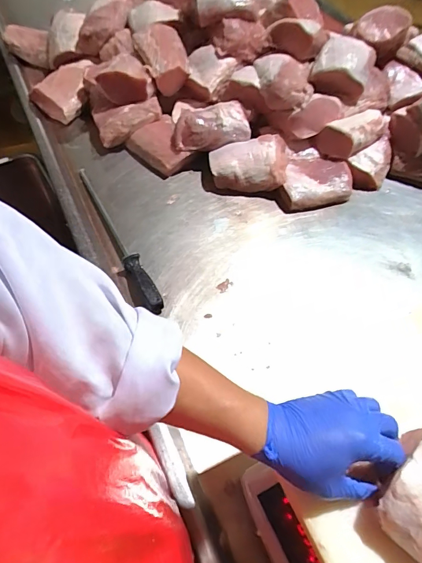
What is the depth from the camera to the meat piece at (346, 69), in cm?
87.5
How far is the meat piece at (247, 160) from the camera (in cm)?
86.5
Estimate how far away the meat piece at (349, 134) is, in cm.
87.8
